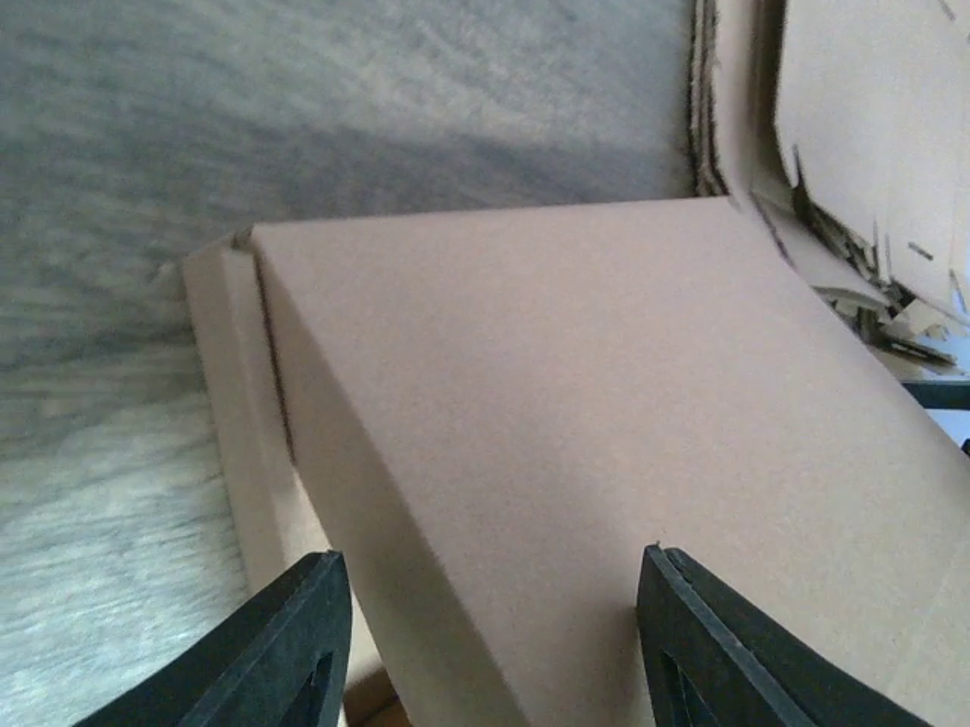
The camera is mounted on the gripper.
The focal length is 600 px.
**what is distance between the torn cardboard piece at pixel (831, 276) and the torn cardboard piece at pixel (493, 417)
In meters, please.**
Looks like 0.304 meters.

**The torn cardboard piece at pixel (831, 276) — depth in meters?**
Approximately 0.336 meters.

